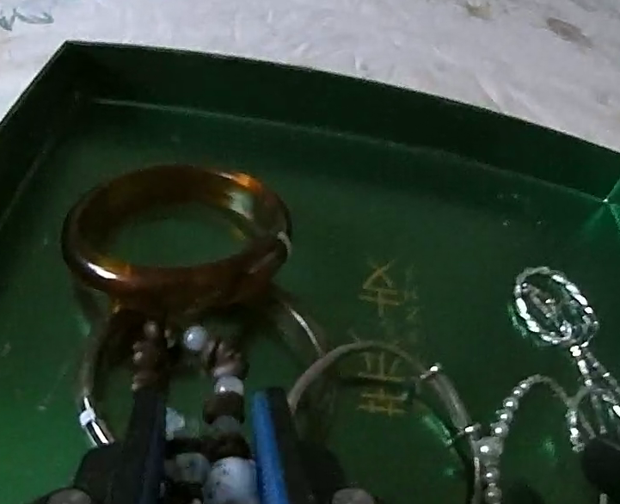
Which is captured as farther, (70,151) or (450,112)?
(450,112)

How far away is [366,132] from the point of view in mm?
244

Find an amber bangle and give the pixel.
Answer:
[174,234]

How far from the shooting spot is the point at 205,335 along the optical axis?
0.153 meters

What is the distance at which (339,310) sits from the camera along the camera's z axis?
182 mm

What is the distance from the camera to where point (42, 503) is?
0.071 m

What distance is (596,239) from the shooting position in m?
0.242

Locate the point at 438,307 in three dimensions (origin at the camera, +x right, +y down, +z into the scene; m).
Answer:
(0.048, 0.020, 0.192)

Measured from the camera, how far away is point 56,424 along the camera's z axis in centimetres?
13.3

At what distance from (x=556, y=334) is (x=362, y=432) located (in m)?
0.095

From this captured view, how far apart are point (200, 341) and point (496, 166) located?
0.177m

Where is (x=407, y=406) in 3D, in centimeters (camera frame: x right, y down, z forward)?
(3.2, 4.8, 16.2)

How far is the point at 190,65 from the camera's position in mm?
220

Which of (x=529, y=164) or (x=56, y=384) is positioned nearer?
(x=56, y=384)

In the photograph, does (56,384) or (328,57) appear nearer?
(56,384)

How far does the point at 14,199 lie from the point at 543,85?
1.107ft

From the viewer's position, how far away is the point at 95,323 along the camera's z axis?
0.519ft

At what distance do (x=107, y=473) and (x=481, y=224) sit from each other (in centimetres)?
18.9
